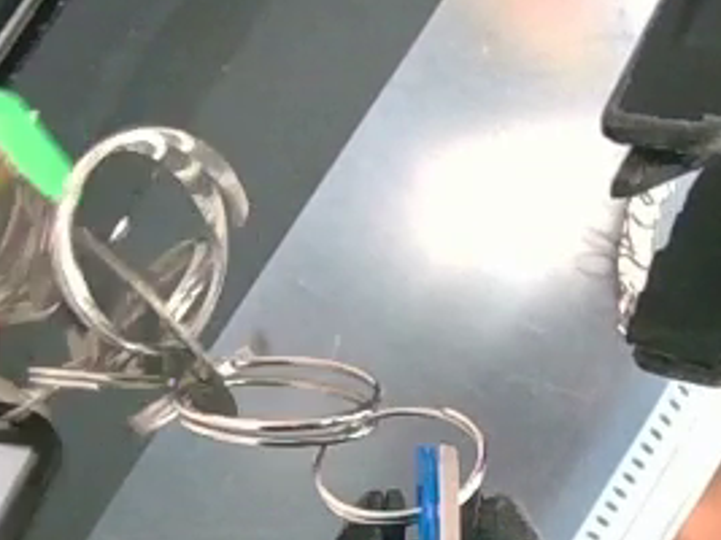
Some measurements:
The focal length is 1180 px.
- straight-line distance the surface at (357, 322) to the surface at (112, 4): 18 cm
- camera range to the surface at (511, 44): 53 cm
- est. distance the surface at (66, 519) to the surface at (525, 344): 26 cm
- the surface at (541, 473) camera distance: 66 cm
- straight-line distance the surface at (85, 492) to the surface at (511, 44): 26 cm
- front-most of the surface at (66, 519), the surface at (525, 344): The surface at (66, 519)
